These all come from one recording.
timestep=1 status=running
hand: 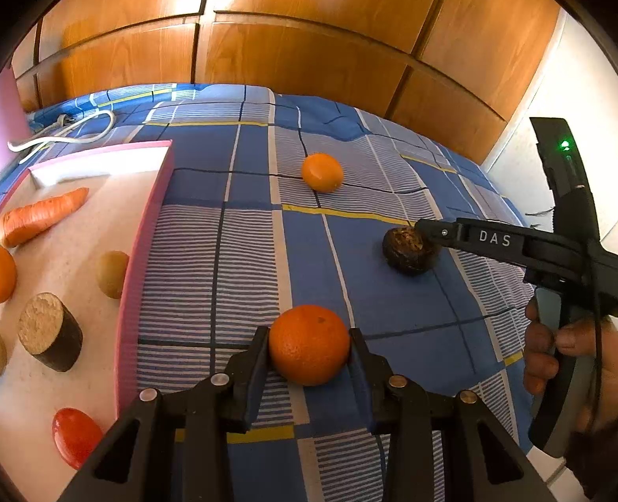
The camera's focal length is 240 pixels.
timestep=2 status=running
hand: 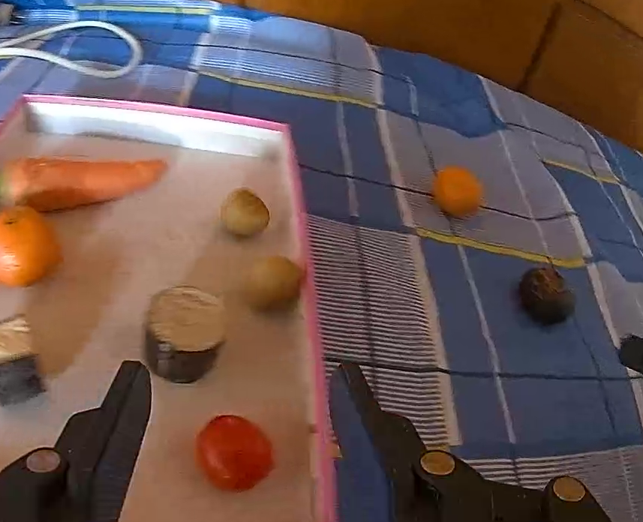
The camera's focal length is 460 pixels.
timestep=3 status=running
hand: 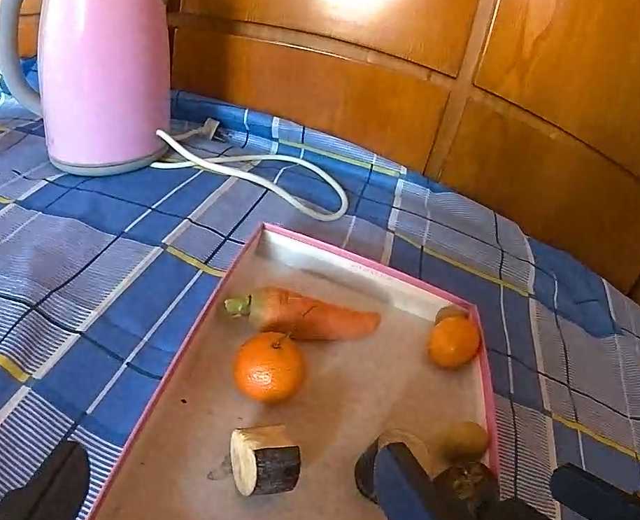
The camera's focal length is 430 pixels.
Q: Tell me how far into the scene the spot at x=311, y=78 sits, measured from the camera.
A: 515 mm
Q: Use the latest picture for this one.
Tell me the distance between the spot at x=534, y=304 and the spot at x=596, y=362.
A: 96 mm
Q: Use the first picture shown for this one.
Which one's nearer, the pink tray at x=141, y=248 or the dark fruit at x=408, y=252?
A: the pink tray
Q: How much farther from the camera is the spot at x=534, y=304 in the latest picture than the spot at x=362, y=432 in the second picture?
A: 327 mm
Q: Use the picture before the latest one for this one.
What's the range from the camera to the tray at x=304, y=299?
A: 212 mm
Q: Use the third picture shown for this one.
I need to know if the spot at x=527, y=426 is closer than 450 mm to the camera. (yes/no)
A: yes
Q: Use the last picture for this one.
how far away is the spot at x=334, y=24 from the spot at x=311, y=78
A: 79 mm
